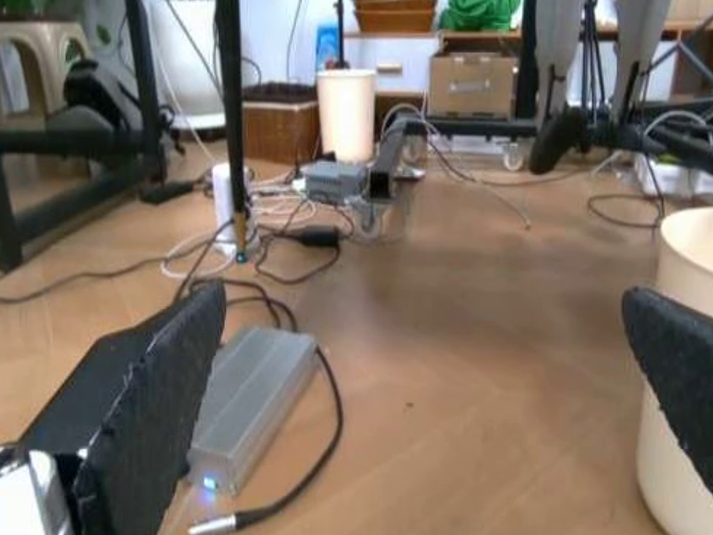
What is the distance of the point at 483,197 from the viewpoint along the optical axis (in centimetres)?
156.4

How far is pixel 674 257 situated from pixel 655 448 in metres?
0.162

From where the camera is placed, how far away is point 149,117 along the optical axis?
1.766 metres

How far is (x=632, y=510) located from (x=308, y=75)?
240.0cm

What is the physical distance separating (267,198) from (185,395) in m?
1.519

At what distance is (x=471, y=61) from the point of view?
6.512ft

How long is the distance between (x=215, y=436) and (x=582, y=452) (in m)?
0.484

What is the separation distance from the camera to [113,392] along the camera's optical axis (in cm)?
7.6

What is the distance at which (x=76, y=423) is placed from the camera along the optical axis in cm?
7.1

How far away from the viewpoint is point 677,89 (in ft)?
6.961

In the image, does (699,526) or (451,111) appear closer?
(699,526)

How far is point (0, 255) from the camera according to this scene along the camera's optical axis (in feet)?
3.761

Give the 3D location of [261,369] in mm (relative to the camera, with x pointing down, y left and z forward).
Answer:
(115, 141, 714)

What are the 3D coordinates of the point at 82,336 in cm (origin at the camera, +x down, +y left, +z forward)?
(9.8, 51.9, 91.0)

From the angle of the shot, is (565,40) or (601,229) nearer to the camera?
(565,40)

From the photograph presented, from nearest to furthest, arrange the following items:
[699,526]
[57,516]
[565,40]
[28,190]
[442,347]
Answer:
[57,516] → [699,526] → [442,347] → [565,40] → [28,190]

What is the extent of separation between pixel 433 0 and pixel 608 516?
199.8 cm

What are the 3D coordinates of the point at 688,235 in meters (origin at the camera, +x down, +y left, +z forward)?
(-0.028, -0.383, 0.523)

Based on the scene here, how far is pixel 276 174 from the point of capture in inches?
73.56

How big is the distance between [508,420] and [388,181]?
623 mm

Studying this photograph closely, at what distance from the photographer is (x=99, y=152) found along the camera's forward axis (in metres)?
1.828

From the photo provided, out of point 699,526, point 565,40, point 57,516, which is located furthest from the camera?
point 565,40

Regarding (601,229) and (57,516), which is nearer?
(57,516)
